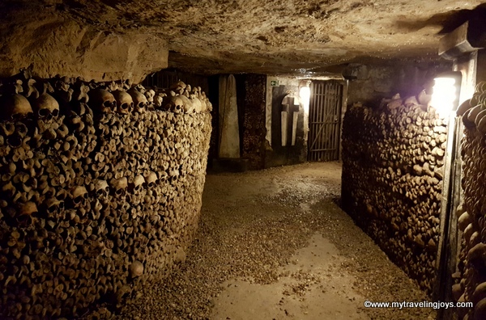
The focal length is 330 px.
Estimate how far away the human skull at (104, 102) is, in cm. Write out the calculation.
Edge pixels: (88, 101), (116, 101)
True span: about 22.5 cm
Span in pixels = 116 - 88 = 28 px
Distance from the camera = focal length * true span / span in pixels = 330 * 22.5 / 28 = 265.2 cm
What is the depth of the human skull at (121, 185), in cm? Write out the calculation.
Edge pixels: (121, 177), (121, 194)
True span: about 15.9 cm
Span in pixels = 194 - 177 = 17 px
Distance from the camera = focal length * true span / span in pixels = 330 * 15.9 / 17 = 308.6 cm
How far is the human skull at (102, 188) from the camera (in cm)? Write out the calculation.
Edge pixels: (99, 179), (99, 196)
True span: about 14.8 cm
Span in pixels = 196 - 179 = 17 px
Distance from the camera = focal length * true span / span in pixels = 330 * 14.8 / 17 = 287.3 cm
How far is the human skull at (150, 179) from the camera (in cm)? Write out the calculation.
Edge pixels: (151, 171), (151, 185)
True span: about 14.3 cm
Span in pixels = 185 - 171 = 14 px
Distance from the camera = focal length * true span / span in pixels = 330 * 14.3 / 14 = 337.1 cm
